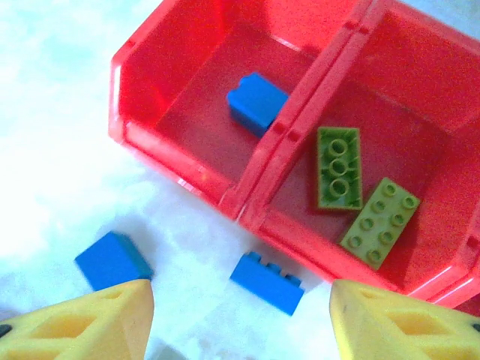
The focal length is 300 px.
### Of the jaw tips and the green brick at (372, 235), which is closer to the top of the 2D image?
the green brick at (372, 235)

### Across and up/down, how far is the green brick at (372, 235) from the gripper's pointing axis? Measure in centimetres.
9.6 centimetres right; 5.5 centimetres down

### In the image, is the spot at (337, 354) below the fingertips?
yes

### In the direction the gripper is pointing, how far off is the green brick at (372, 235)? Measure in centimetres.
approx. 10.6 centimetres

